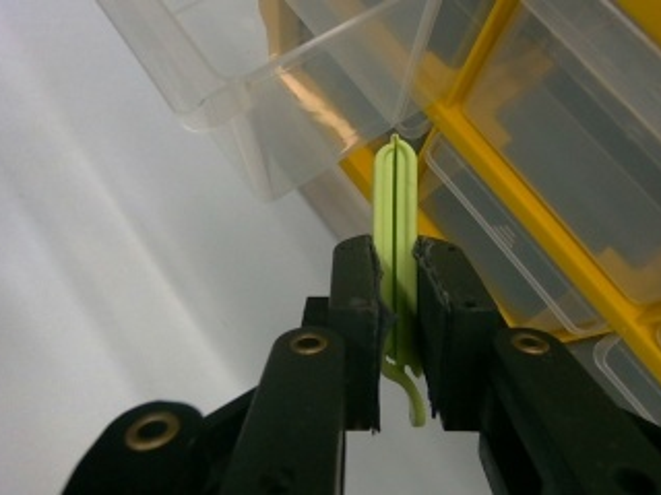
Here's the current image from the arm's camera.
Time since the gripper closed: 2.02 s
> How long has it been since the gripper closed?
2.02 seconds
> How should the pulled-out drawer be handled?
Support it from underneath and move it gently so it doesn't tip or crack.
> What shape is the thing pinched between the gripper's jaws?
It is long and slim, with a rounded top and a small curved tail at the bottom.
> How big is the depth gap between the spot at (238, 211) and the spot at (560, 34) (millimetres)?
around 177 millimetres
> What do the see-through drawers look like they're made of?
Clear plastic
